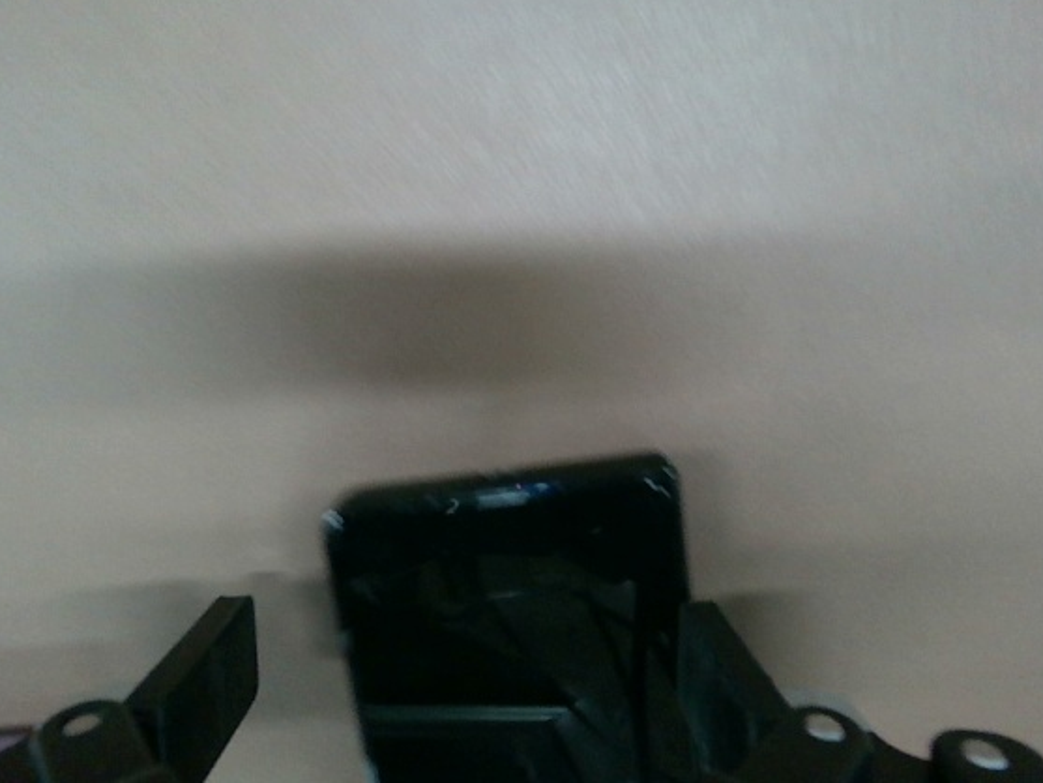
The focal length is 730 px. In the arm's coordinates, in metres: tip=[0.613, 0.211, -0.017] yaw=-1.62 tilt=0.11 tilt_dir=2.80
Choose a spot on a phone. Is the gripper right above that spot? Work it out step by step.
Phone: at (510, 596)
Where the gripper would land: (469, 616)
Offset right in the picture ≈ 0.010 m
Offset up in the picture ≈ 0.016 m
Picture right, in the arm's axes = (cos(yaw), sin(yaw)) = (cos(-1.62), sin(-1.62)) = (-0.049, -0.999)
Picture up, in the arm's axes = (-sin(yaw), cos(yaw)) = (0.999, -0.049)
Move = offset right × picture right + offset up × picture up = 0.010 × (-0.049, -0.999) + 0.016 × (0.999, -0.049) = (0.015, -0.011) m
New position = tip + move = (0.613, 0.211) + (0.015, -0.011) = (0.628, 0.200) m
Length of the move = √(0.015² + (-0.011)²) = 0.019 m
Lined up (within 0.02 m)? 0.019 < 0.02, so yes
